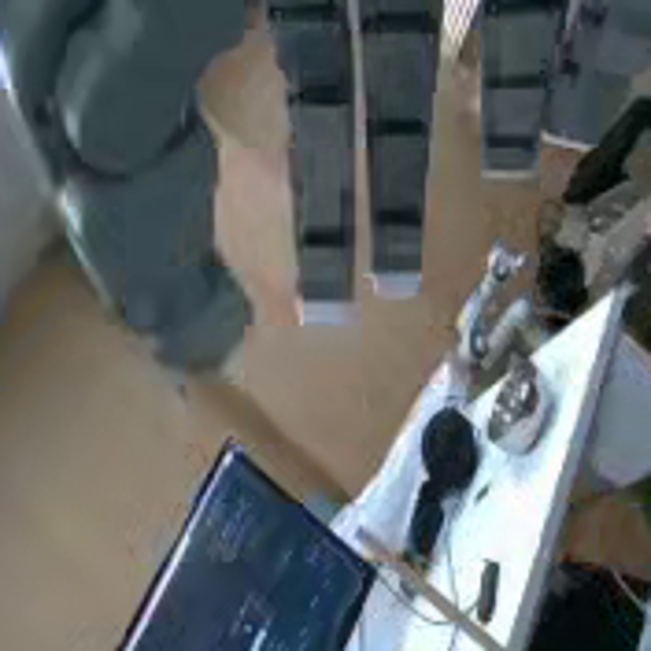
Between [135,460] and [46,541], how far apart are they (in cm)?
46.5

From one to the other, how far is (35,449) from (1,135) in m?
1.13

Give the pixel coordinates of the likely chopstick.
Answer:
(486, 638)

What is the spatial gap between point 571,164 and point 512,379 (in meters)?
2.63

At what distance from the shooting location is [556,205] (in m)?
3.18

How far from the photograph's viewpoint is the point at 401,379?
2514 millimetres

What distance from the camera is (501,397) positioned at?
0.77 metres

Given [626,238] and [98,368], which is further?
[98,368]

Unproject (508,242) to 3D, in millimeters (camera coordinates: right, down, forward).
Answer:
(1177, -403, 3174)

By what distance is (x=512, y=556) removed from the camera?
0.62 m

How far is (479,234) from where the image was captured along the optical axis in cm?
317.5

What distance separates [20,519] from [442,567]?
2382 millimetres

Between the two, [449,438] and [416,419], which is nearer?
[449,438]

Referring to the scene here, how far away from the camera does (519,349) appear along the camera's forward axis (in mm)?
2682

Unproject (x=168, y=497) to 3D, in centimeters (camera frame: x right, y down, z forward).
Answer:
(-78.1, 64.8, 260.1)

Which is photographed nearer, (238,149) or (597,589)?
(597,589)

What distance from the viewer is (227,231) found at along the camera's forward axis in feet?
8.99

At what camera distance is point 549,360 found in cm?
80.1
